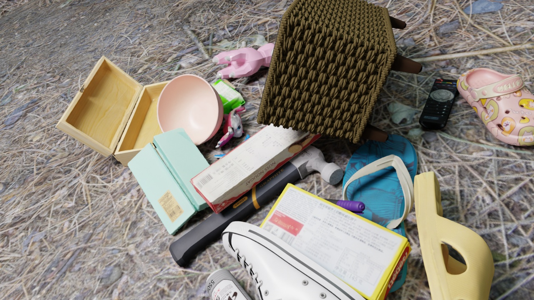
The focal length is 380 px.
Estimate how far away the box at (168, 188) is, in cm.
72.7
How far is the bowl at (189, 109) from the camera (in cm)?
82.5
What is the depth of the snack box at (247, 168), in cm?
68.6
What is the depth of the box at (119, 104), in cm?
90.3
